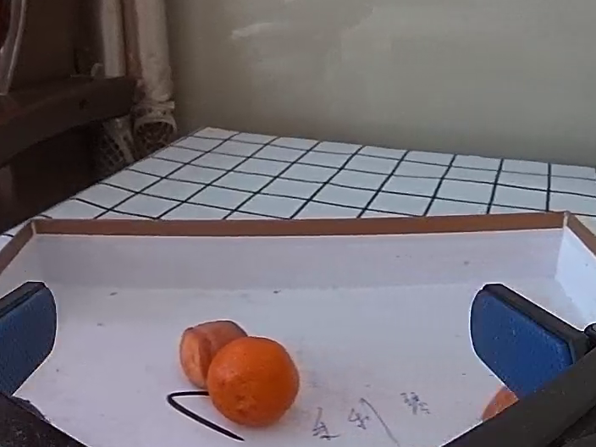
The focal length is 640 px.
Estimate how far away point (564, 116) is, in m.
0.577
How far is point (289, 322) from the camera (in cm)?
33.8
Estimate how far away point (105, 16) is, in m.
0.713
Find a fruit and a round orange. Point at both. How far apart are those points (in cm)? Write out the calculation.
Fruit: at (202, 340), depth ≈ 27.8 cm
Round orange: at (254, 378), depth ≈ 24.8 cm
Gap across the image ≈ 2.5 cm
Depth gap = 27.8 − 24.8 = 3.0 cm
Straight-line distance = √(gap across the image² + depth gap²) = √(2.5² + 3.0²) = 3.9 cm
